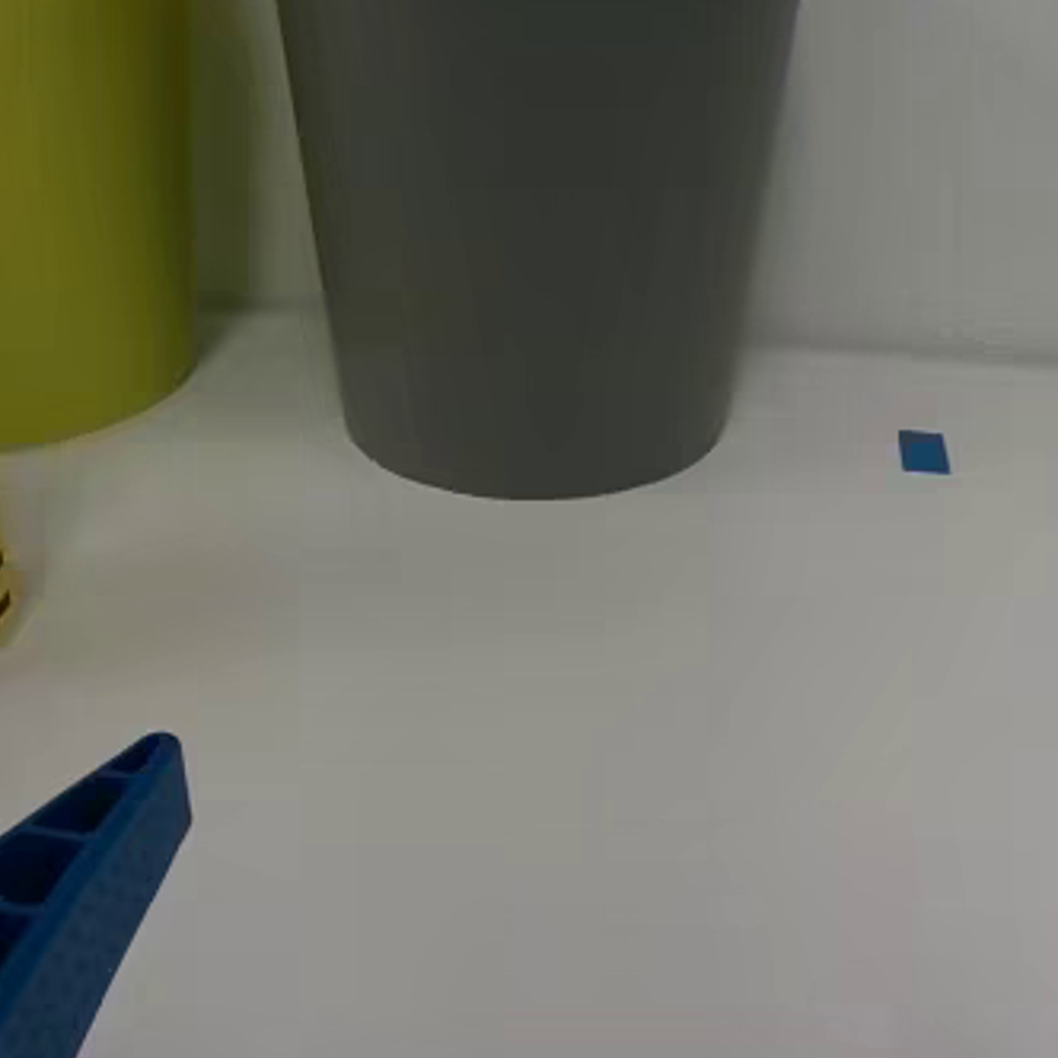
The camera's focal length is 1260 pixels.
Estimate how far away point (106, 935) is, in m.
0.123
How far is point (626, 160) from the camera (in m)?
0.410
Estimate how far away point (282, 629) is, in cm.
38.0
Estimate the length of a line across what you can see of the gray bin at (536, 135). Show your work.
True span ≈ 16.9 cm
Edges: (299, 146), (771, 166)
Span in pixels = √((771 - 299)² + (166 - 146)²) = 472 px
